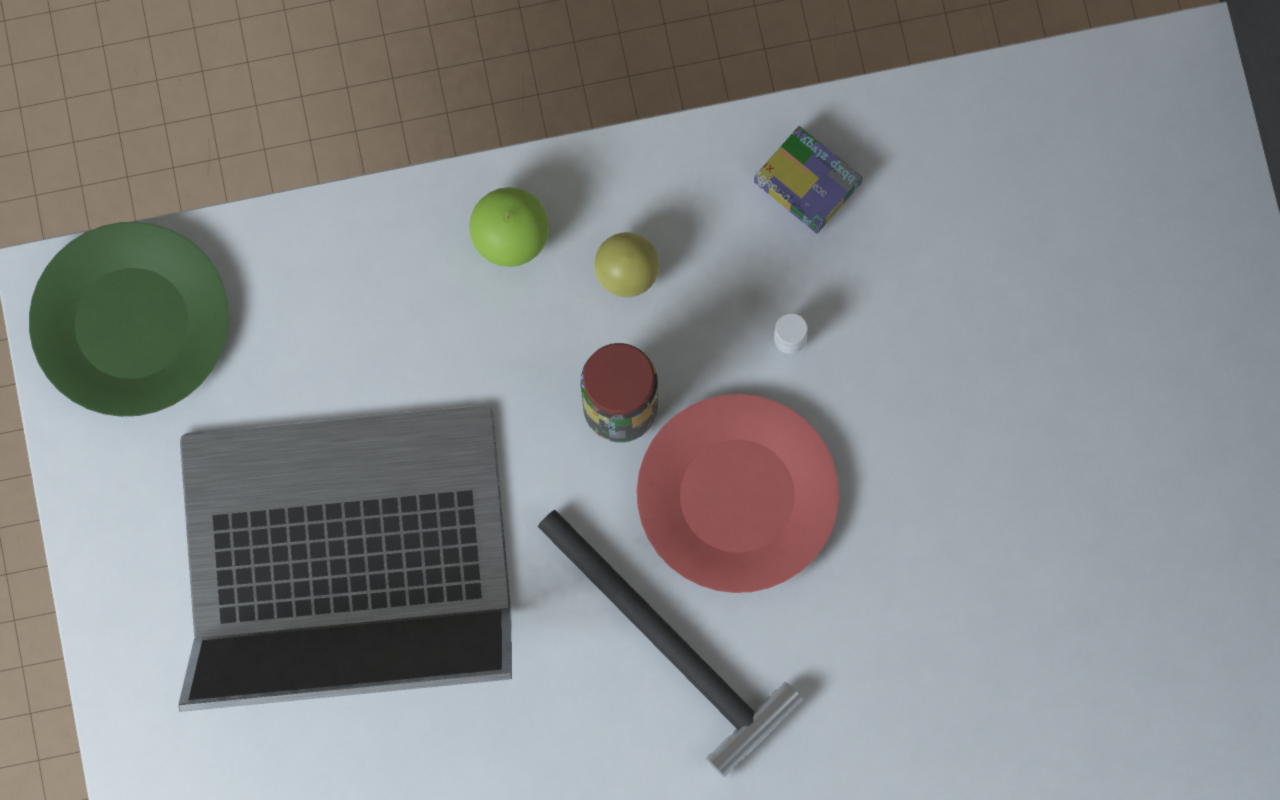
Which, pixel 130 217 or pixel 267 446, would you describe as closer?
pixel 267 446

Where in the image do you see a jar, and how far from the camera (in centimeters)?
(619, 392), 368.0 centimeters

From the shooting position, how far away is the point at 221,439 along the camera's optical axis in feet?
12.483

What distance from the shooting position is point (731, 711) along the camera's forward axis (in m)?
3.730

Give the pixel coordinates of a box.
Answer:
(808,179)

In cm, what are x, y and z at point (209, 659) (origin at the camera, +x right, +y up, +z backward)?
(-42.3, -25.5, -369.3)

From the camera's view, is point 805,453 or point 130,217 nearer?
point 805,453

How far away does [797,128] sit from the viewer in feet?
12.641

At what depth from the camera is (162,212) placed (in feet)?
15.048

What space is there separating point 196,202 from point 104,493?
85.2cm

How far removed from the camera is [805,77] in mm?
4616

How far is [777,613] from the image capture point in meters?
3.775

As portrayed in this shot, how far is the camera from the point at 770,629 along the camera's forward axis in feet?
12.374

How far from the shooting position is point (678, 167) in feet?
12.707

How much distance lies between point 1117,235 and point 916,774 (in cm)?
59.3

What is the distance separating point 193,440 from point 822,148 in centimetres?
70.6

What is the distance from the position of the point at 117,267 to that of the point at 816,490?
0.751 meters

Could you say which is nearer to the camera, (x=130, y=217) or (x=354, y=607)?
(x=354, y=607)

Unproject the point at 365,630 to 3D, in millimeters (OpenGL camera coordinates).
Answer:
(-273, -229, -3736)
